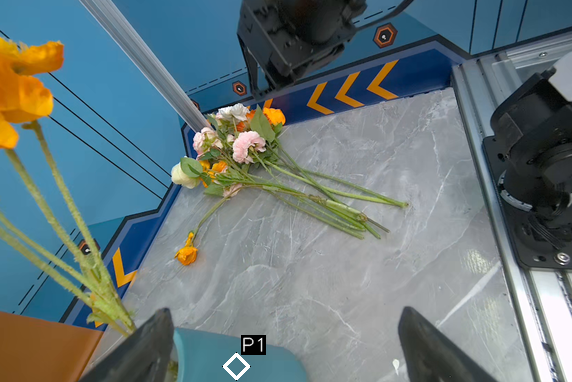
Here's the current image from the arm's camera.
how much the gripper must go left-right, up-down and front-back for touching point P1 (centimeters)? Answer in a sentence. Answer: Move the gripper 4.0 cm left, 12.7 cm down and 5.2 cm forward.
